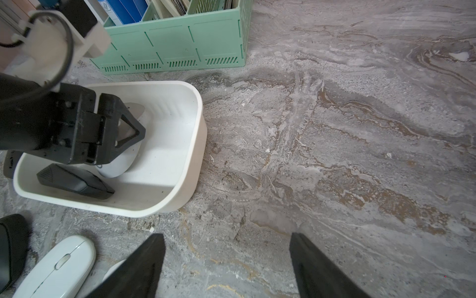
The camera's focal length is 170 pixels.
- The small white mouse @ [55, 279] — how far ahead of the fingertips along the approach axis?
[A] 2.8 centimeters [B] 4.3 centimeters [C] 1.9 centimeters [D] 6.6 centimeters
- B
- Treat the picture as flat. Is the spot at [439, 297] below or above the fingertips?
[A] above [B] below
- B
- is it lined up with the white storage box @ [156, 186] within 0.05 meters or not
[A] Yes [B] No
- B
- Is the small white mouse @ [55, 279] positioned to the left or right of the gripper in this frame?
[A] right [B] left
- B
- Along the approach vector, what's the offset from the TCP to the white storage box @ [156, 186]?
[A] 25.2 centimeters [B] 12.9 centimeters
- B
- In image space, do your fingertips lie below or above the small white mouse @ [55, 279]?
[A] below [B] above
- B
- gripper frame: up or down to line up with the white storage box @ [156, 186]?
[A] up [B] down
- B
